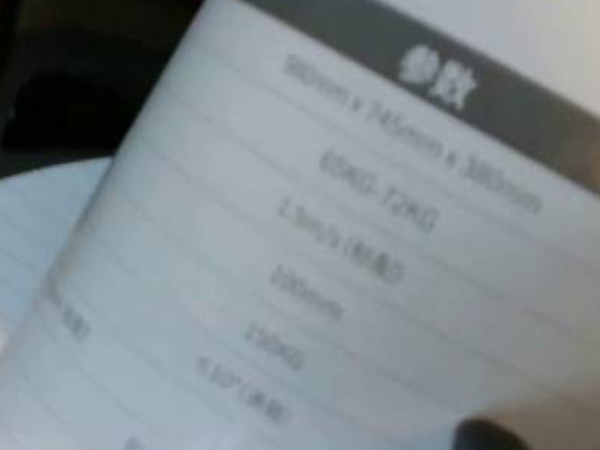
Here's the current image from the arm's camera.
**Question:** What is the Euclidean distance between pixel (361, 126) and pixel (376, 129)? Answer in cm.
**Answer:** Taking depth into account, pixel (361, 126) and pixel (376, 129) are 0.2 centimetres apart.

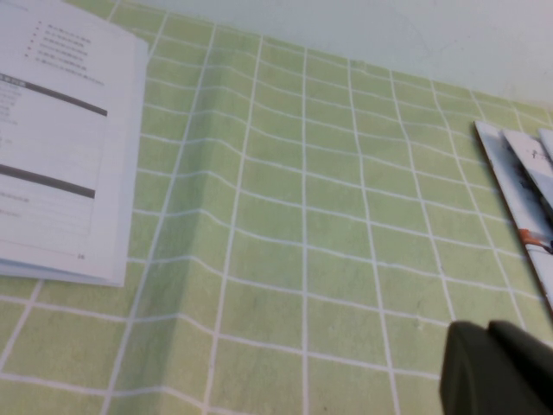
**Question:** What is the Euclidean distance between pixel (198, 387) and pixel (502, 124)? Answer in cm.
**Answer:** Taking depth into account, pixel (198, 387) and pixel (502, 124) are 45.3 centimetres apart.

